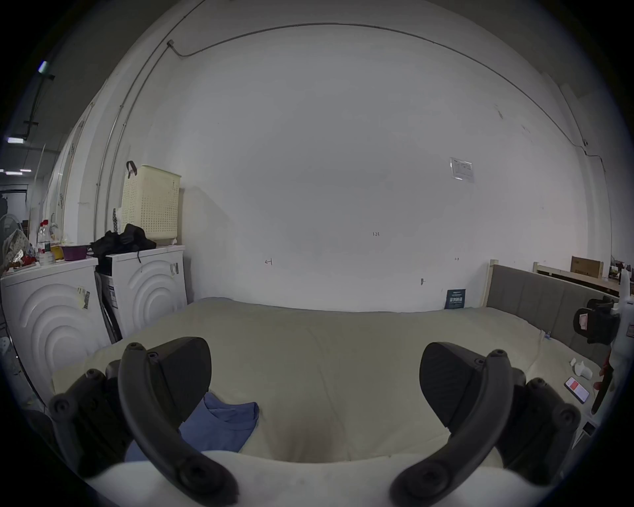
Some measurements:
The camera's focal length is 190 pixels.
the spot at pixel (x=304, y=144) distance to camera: 104 cm
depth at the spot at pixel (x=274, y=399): 39 cm
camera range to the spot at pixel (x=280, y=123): 103 cm
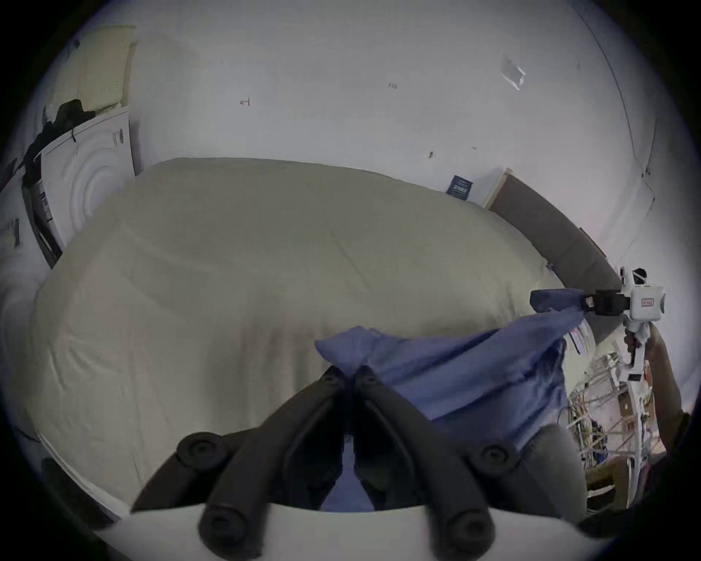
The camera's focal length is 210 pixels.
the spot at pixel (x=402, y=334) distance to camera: 32 cm
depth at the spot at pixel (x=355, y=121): 79 cm
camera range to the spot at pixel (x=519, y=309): 47 cm
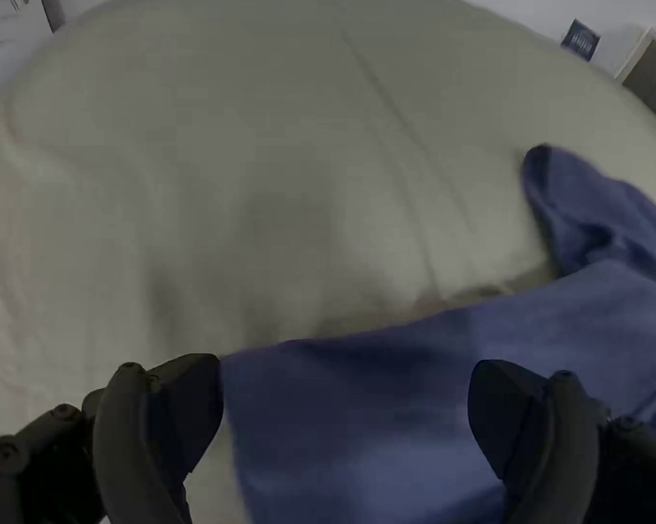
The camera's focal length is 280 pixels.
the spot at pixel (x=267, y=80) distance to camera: 17 cm
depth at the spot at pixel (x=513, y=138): 17 cm
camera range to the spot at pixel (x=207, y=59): 17 cm
